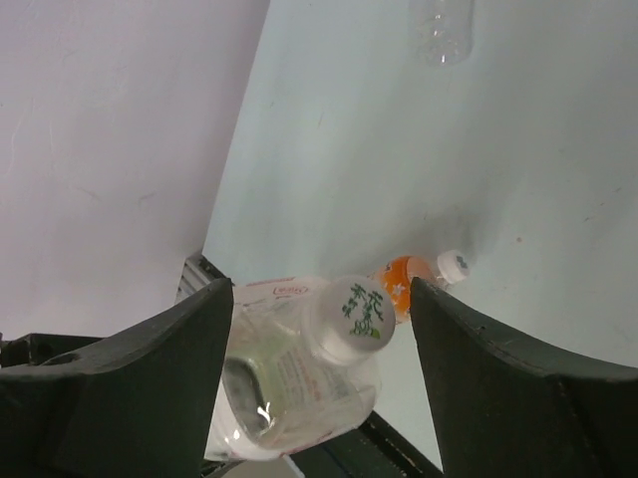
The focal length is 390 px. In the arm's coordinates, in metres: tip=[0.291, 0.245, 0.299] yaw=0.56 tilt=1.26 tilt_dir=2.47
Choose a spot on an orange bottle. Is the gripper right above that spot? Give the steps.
Orange bottle: pixel (451, 269)
Going straight down, the gripper lands at: (553, 309)
Error right in the picture ≈ -0.071 m
Error up in the picture ≈ 0.040 m
Picture right, in the arm's axes = (cos(yaw), sin(yaw)) = (cos(0.56), sin(0.56)) = (0.847, 0.531)
Picture up, in the arm's axes = (-sin(yaw), cos(yaw)) = (-0.531, 0.847)
Move = error right × picture right + error up × picture up = -0.071 × (0.847, 0.531) + 0.040 × (-0.531, 0.847) = (-0.081, -0.004) m
New position = tip + move = (0.291, 0.245) + (-0.081, -0.004) = (0.210, 0.241) m
Distance to move = √((-0.081)² + (-0.004)²) = 0.081 m
Lined up (within 0.02 m)? 0.081 ≥ 0.02, so no
